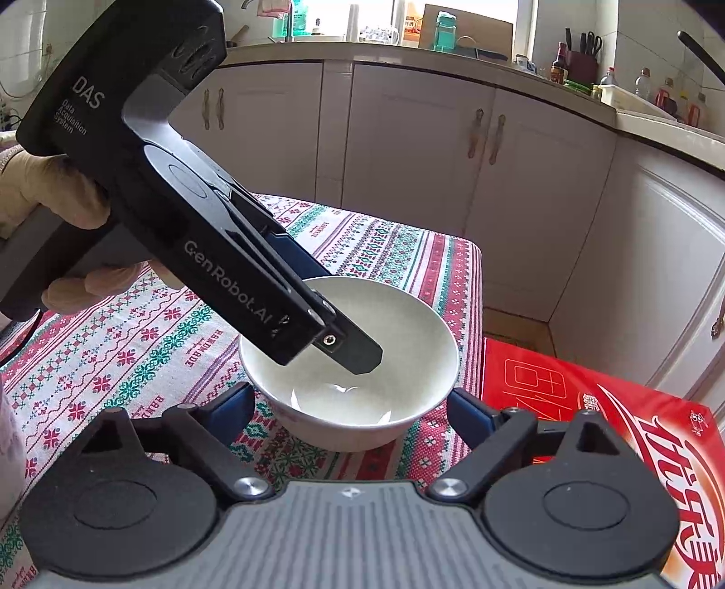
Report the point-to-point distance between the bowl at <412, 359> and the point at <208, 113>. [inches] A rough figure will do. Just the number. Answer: 44
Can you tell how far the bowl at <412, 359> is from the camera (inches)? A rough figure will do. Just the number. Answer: 7
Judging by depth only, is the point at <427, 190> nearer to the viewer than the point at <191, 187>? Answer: No
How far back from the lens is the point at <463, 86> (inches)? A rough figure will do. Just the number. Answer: 27
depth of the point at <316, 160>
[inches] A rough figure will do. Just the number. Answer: 36
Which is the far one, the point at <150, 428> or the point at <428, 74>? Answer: point at <428, 74>
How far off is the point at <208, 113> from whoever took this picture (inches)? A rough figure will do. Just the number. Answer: 35
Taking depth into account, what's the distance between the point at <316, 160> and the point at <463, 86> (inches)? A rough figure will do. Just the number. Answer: 19
